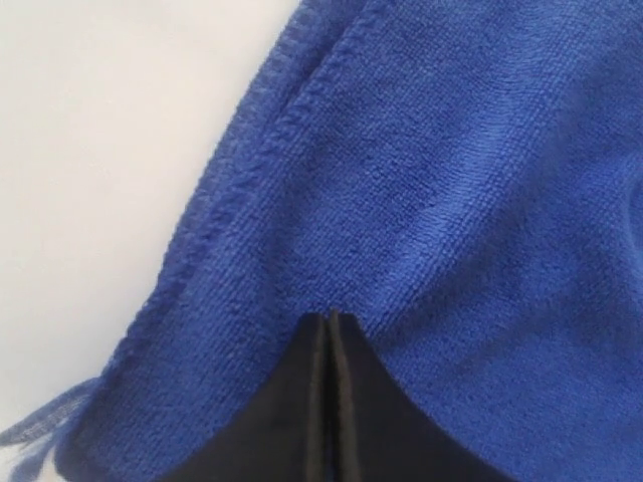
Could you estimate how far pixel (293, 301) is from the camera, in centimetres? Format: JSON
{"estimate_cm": 12.4}
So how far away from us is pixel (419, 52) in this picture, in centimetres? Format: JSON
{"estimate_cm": 13.6}
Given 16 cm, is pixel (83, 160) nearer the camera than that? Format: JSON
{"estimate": true}
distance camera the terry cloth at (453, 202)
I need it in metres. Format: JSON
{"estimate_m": 0.132}
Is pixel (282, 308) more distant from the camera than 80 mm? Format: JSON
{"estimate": true}
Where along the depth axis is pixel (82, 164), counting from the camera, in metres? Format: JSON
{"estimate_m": 0.118}
